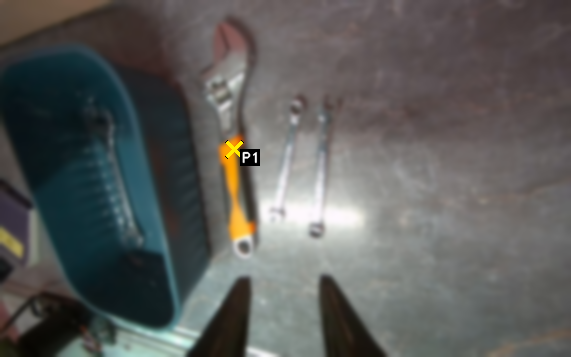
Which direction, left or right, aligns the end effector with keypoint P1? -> left
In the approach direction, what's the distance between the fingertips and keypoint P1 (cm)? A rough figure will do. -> 11 cm
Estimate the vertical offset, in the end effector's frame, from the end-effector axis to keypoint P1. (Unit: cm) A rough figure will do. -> up by 3 cm
